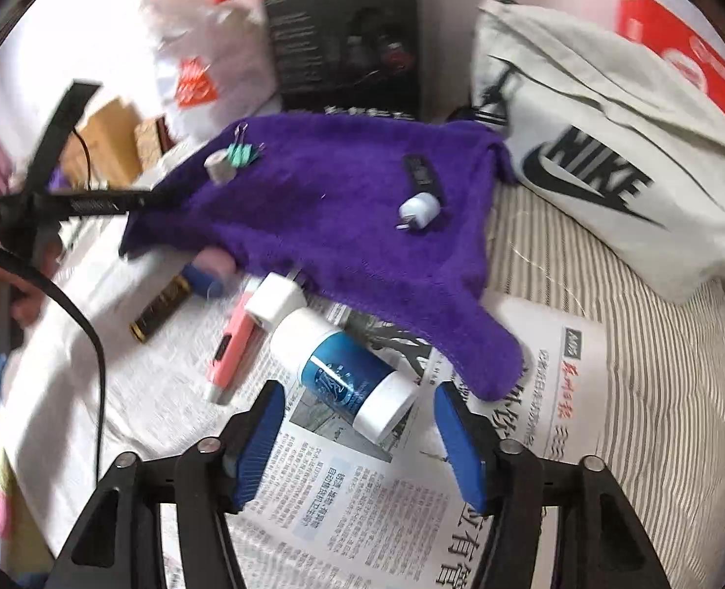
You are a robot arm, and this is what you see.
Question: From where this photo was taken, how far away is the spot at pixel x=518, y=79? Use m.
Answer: 0.188

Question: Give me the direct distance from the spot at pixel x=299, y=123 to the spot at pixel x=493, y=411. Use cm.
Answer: 35.9

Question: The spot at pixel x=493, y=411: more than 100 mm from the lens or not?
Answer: yep

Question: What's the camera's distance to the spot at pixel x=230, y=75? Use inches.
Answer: 12.0

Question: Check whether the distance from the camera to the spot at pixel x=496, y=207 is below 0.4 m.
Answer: yep

